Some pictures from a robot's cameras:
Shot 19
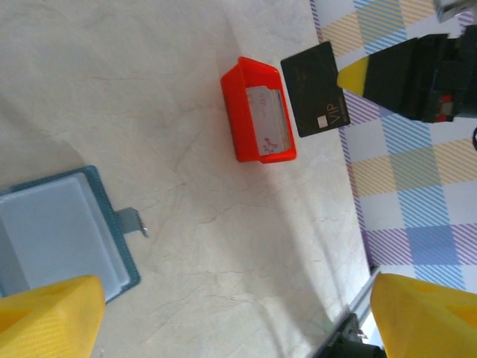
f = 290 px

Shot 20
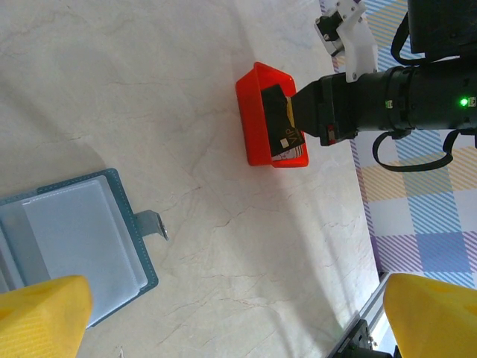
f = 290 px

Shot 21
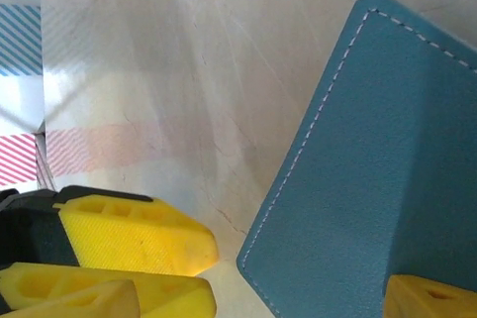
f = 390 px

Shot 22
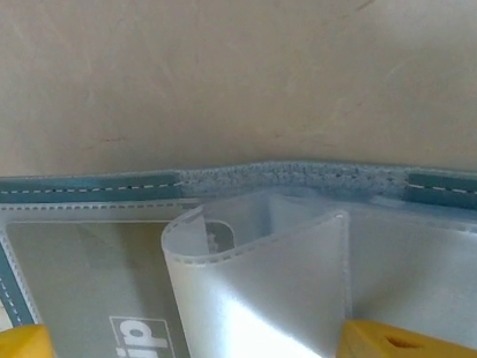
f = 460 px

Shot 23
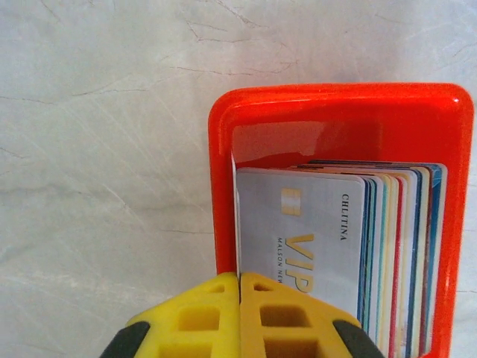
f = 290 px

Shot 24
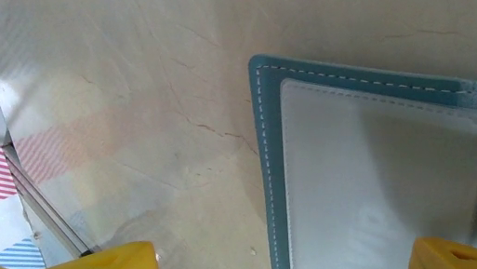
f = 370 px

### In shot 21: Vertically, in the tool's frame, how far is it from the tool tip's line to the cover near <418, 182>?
Just 3.1 centimeters up.

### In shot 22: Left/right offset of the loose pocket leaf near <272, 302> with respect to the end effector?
Roughly 1.4 centimeters right for the loose pocket leaf near <272, 302>.

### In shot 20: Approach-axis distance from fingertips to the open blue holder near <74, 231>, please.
9.9 centimeters along the approach axis.

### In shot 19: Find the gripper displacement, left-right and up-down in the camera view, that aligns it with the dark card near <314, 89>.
Adjust 8.2 centimeters right and 2.5 centimeters up.

